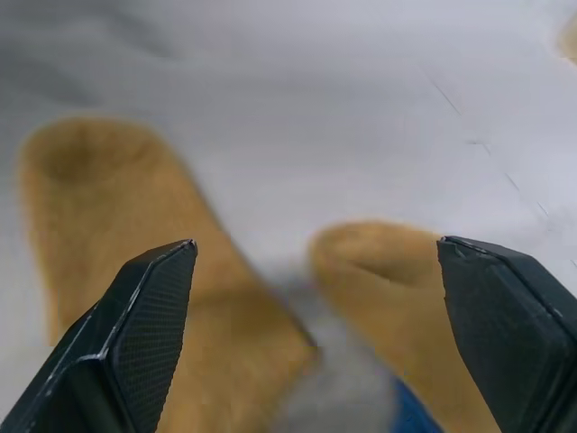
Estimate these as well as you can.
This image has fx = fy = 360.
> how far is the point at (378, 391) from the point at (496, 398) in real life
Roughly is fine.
0.07m
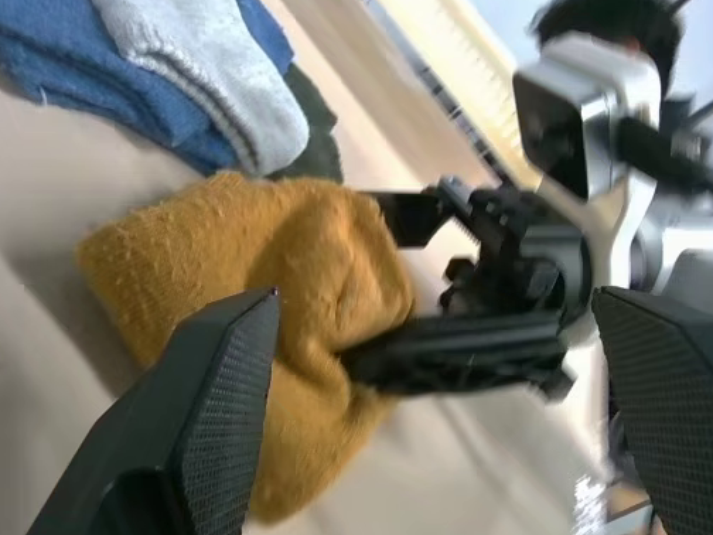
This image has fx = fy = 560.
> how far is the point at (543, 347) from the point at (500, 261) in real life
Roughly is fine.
0.04m
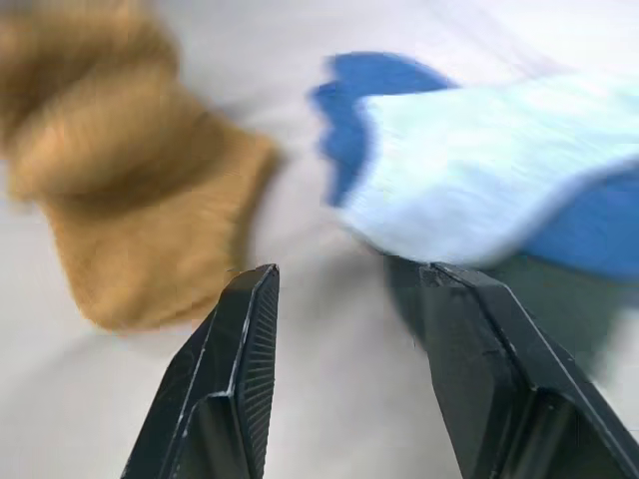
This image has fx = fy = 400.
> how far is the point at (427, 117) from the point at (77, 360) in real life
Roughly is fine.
0.17m
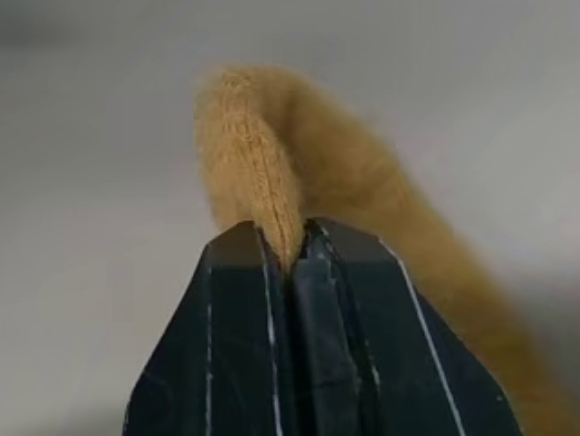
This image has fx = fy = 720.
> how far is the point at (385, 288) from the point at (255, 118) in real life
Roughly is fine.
0.04m
